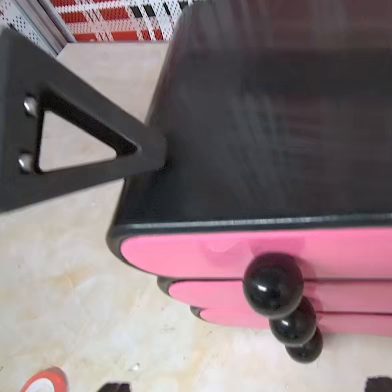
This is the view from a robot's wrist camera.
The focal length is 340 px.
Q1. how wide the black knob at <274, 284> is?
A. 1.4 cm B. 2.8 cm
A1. B. 2.8 cm

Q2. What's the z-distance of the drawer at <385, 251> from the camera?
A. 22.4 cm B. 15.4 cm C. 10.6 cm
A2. B. 15.4 cm

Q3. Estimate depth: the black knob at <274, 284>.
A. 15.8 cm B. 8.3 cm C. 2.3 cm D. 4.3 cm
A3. A. 15.8 cm

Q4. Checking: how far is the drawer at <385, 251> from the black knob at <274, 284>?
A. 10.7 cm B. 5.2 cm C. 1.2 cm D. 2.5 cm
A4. B. 5.2 cm

